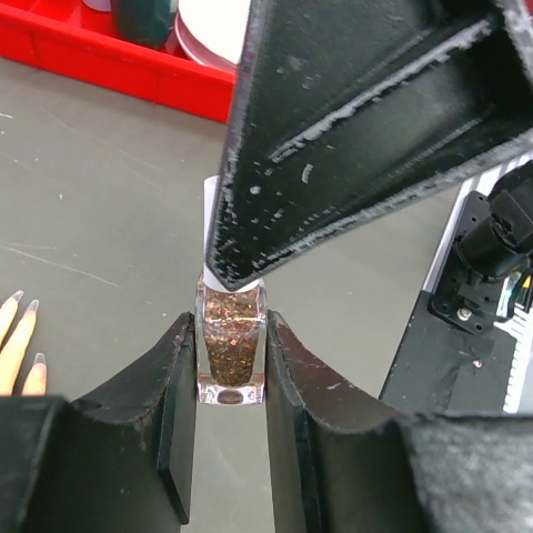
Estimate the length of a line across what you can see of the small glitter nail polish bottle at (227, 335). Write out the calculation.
Real size: about 1.9 cm
Edges: (195, 334), (265, 337)
Size in pixels = sqrt((265 - 195)^2 + (337 - 334)^2) = 70 px
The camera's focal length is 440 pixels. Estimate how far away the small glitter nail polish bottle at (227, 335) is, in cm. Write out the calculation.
Depth = focal length * real size / size in pixels = 440 * 1.9 / 70 = 11.9 cm
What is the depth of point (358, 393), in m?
0.08
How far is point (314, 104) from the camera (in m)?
0.09
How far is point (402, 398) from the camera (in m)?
0.41
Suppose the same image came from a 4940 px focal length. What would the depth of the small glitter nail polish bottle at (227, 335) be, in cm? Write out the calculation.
Depth = focal length * real size / size in pixels = 4940 * 1.9 / 70 = 134.1 cm
